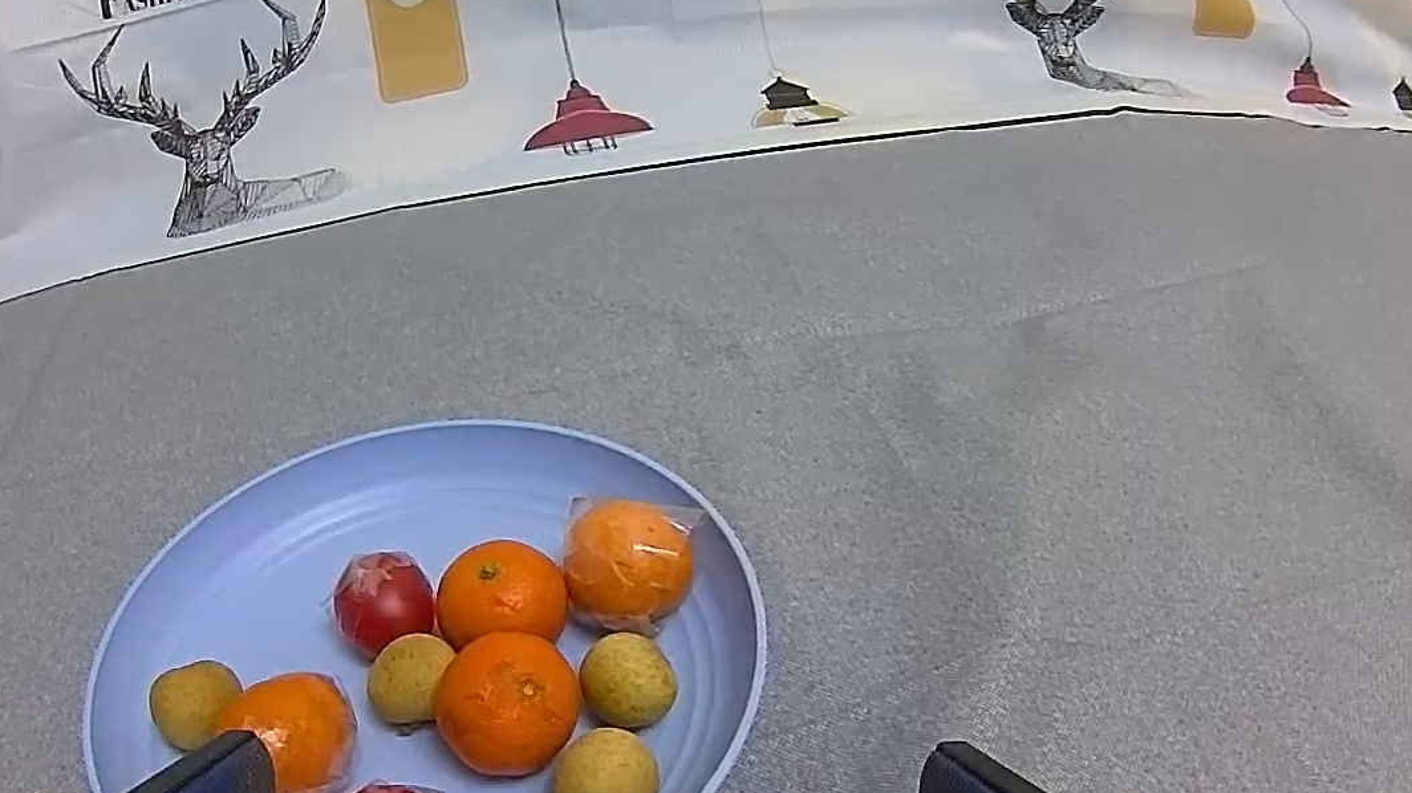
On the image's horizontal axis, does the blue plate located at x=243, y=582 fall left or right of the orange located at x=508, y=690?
left
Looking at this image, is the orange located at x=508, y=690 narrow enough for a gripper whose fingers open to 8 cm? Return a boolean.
true
